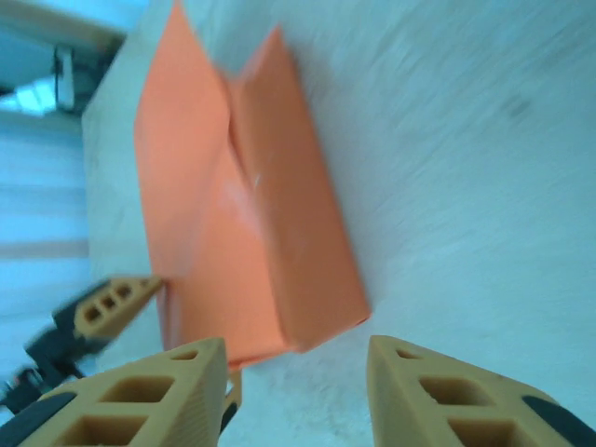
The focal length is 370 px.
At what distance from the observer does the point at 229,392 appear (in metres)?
0.234

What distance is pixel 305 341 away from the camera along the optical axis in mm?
178

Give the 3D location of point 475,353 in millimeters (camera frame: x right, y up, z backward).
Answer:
(87, -64, -177)

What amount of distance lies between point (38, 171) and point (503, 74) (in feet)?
2.654

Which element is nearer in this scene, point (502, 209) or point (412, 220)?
point (502, 209)

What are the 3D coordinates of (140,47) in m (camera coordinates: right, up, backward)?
(-0.217, 0.243, -0.508)

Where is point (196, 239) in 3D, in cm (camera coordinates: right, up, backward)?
(-6.2, -1.2, -22.9)

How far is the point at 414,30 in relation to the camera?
0.660 ft

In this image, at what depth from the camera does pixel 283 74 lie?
238 millimetres

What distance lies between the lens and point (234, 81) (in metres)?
0.213

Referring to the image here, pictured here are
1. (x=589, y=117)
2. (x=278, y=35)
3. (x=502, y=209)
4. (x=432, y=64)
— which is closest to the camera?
(x=589, y=117)

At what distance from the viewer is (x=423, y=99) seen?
197 mm

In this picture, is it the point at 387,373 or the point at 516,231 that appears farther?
the point at 516,231

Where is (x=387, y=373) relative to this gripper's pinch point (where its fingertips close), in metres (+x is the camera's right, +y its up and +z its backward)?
(0.018, 0.002, 0.018)

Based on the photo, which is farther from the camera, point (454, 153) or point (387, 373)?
point (454, 153)

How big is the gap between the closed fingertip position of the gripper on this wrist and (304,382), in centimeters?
19.0

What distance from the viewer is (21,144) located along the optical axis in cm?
70.1

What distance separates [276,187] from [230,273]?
0.053 meters

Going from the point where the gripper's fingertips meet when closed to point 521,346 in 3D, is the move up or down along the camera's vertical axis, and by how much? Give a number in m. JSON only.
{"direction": "down", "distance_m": 0.022}

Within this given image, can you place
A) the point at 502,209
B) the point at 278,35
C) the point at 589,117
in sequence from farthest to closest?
1. the point at 278,35
2. the point at 502,209
3. the point at 589,117

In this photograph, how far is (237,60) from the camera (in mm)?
328

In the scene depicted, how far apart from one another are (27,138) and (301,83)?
697 mm

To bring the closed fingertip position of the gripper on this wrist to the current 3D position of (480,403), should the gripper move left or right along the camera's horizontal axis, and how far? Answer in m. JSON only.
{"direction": "right", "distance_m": 0.033}

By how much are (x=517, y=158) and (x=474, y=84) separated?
4.3cm

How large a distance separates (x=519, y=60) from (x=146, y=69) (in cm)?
46.3

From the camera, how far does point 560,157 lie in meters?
0.152

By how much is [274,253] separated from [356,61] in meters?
0.135
